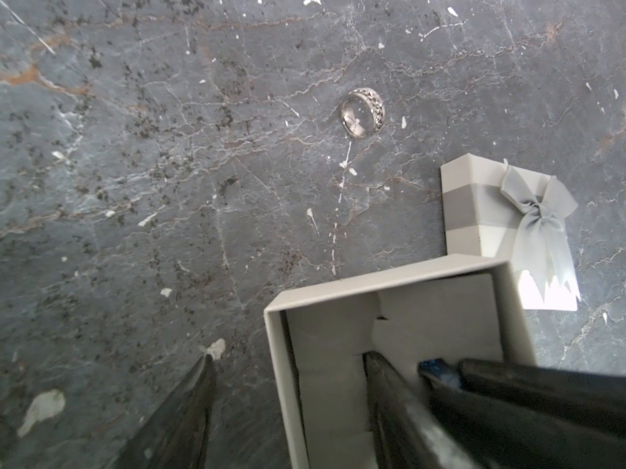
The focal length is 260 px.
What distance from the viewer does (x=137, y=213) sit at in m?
0.090

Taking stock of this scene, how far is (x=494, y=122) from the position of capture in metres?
0.185

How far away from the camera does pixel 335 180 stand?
12.7cm

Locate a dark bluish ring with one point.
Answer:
(438, 369)

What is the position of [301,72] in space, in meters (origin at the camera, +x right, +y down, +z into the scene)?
(-0.006, -0.075, 0.127)

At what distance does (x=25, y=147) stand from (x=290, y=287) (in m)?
0.104

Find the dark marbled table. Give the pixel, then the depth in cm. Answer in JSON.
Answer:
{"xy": [119, 162], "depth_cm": 8.9}

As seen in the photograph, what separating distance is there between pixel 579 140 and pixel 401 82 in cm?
17.9

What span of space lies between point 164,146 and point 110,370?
0.248 ft

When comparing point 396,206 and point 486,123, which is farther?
point 486,123

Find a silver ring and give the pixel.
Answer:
(362,111)

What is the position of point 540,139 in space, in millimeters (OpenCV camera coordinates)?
(165, -65, 205)

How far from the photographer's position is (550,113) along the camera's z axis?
217mm

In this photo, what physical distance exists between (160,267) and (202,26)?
98 mm

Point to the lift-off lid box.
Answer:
(384, 280)

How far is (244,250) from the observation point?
0.344 feet

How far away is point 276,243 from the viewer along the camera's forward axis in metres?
0.111

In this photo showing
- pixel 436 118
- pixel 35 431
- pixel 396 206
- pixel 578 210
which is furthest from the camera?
pixel 578 210

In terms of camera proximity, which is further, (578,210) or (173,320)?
(578,210)

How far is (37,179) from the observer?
7.9 centimetres

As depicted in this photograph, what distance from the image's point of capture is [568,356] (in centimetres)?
18.0
